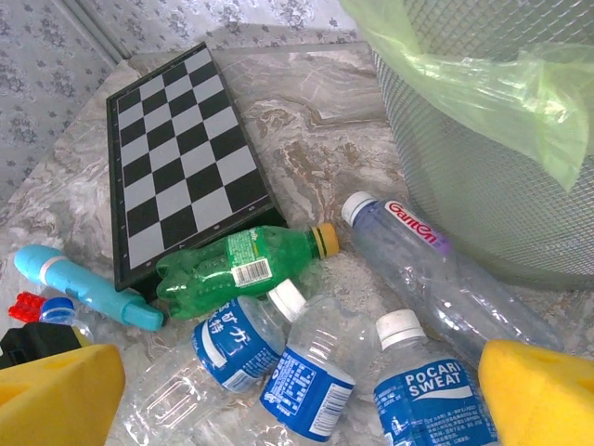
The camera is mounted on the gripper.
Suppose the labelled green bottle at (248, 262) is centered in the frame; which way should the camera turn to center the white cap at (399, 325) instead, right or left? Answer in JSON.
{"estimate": "right"}
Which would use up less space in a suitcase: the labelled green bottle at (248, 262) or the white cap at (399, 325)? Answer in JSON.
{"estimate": "the white cap"}
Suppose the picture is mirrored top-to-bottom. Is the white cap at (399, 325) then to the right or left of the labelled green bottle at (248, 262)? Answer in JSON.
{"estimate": "right"}
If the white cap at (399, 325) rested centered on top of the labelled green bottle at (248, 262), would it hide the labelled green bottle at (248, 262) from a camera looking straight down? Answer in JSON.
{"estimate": "no"}
